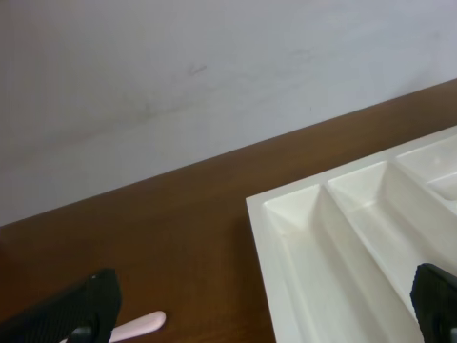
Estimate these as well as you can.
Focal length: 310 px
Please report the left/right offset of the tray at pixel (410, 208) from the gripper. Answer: Right: 149 millimetres
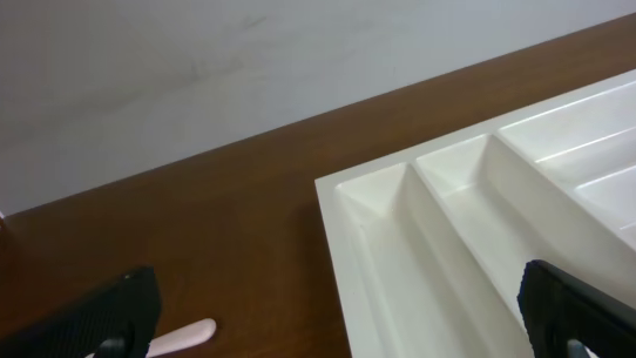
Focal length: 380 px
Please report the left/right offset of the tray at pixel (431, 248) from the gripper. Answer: Right: 75 millimetres
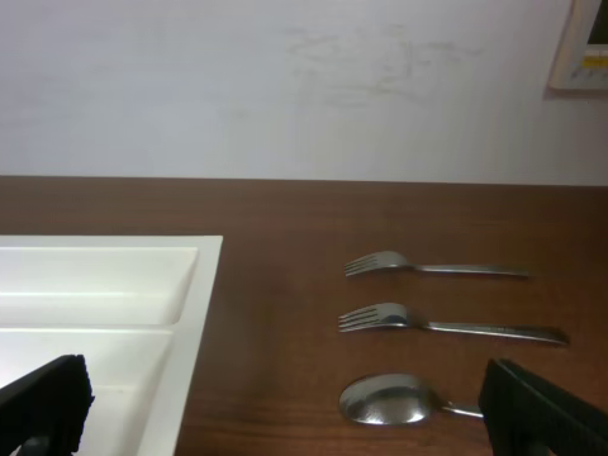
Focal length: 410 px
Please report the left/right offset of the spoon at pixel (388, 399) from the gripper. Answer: Right: 74 millimetres
